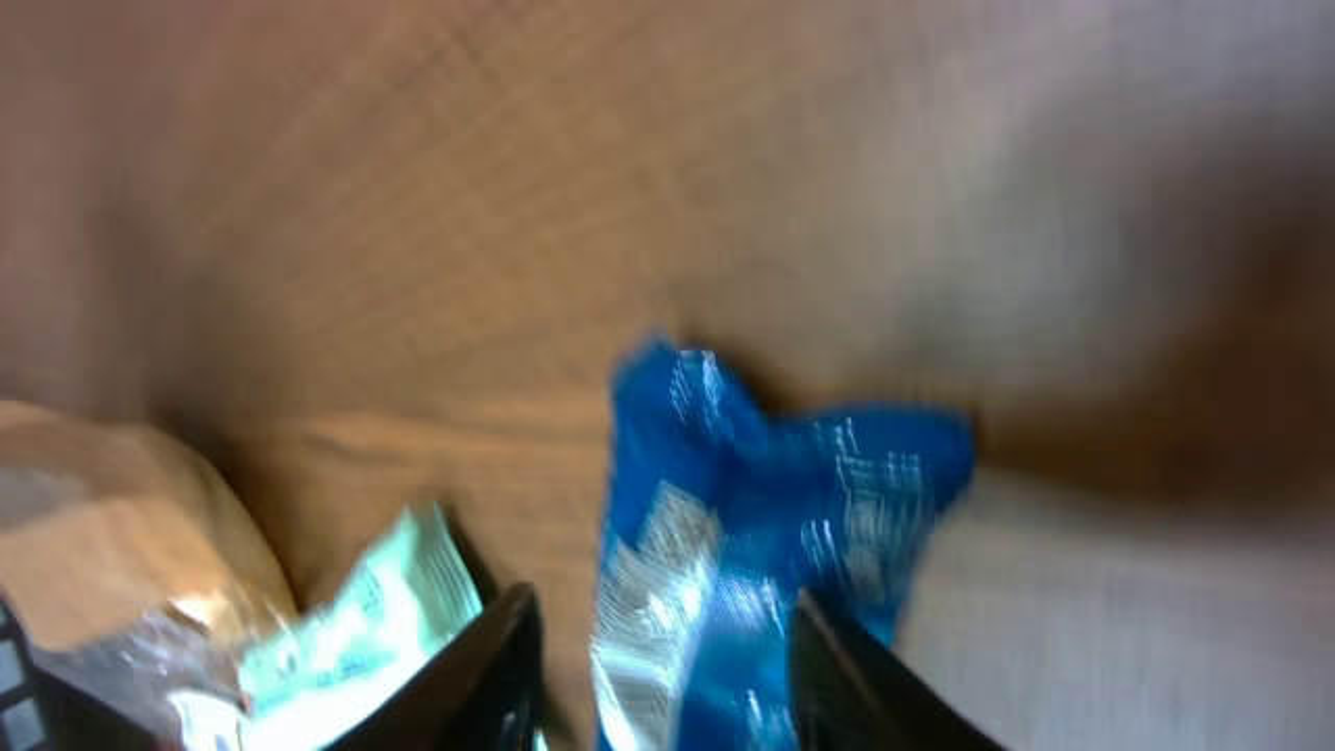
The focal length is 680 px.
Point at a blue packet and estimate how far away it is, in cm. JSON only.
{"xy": [766, 507], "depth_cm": 10.8}
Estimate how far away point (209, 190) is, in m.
0.23
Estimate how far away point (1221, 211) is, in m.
0.09
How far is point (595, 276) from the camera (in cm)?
14.6
